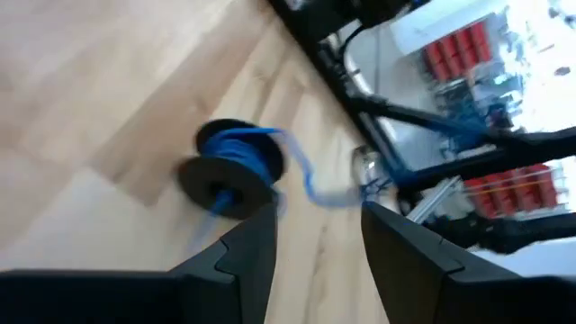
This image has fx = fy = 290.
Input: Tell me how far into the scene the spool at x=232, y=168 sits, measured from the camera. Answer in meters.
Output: 0.180m
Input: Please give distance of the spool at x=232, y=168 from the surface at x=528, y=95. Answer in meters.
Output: 5.393m
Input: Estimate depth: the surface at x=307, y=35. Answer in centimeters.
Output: 41.7cm
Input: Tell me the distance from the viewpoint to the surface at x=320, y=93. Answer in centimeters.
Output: 43.7cm
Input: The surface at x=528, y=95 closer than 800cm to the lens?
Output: yes
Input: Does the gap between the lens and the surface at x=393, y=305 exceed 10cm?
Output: no
